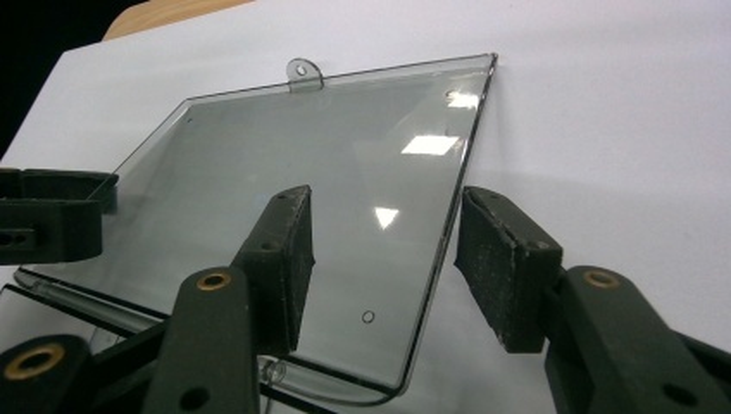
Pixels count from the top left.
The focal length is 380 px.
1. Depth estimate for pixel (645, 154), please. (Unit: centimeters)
10.9 cm
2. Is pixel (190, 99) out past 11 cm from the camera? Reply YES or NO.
YES
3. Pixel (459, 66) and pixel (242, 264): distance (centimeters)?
12.3 cm
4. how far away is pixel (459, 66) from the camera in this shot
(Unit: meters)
0.152 m
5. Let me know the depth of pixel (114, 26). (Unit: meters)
0.406 m
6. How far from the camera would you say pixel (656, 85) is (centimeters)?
11.5 cm
